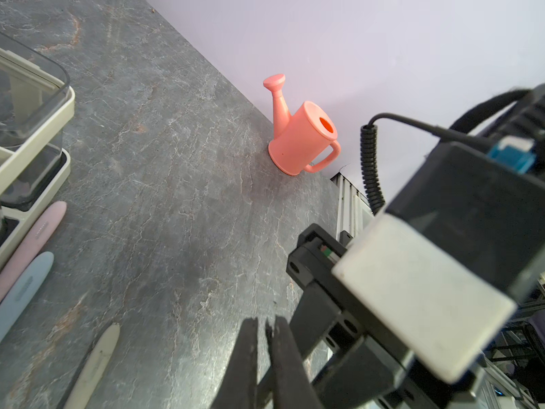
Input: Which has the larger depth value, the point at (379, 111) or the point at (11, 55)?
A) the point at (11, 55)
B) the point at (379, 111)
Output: B) the point at (379, 111)
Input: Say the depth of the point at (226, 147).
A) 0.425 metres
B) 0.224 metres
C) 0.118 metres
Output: A) 0.425 metres
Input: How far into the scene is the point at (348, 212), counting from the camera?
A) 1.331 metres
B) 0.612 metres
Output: B) 0.612 metres
